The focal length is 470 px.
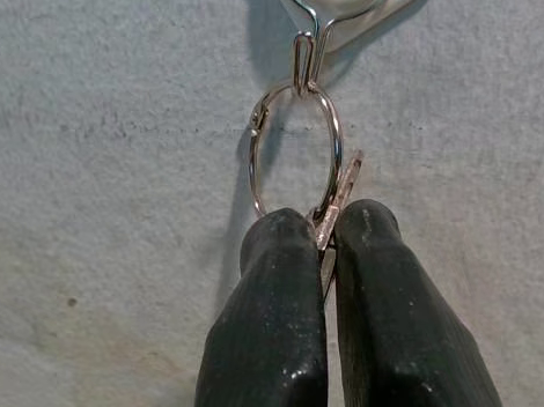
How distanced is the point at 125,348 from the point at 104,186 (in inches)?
2.61

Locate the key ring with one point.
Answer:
[295,150]

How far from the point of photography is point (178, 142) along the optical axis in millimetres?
148

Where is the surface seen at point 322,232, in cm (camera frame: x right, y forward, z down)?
(1.3, 12.4, 0.8)

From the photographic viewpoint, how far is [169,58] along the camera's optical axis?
0.456 feet

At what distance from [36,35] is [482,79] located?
133mm

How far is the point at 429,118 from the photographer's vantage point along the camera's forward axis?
0.421 ft

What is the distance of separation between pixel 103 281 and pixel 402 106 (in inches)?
4.78

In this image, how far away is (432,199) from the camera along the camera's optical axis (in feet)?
0.444

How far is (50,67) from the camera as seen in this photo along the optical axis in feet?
0.486

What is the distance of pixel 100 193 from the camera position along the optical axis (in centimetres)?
16.0

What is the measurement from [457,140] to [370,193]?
0.094ft

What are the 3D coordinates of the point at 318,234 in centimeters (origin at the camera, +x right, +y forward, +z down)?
(1.2, 12.3, 0.8)

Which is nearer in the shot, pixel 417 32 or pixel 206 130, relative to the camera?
pixel 417 32

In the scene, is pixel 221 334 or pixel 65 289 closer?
pixel 221 334

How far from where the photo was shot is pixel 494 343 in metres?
0.146

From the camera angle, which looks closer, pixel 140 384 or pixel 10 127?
pixel 10 127

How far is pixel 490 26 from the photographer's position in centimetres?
11.7
